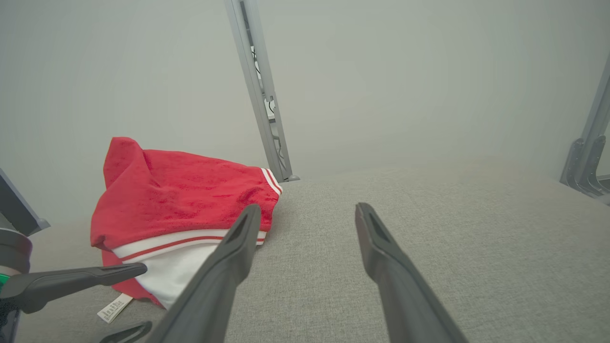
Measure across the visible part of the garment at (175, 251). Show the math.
Actual size ≈ 17.5 cm
Endpoints: (164, 306), (197, 155)
Size in pixels = √((197 - 164)² + (306 - 155)²) = 155 px
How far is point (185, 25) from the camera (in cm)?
59.2
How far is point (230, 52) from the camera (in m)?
0.622
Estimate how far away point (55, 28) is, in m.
0.586
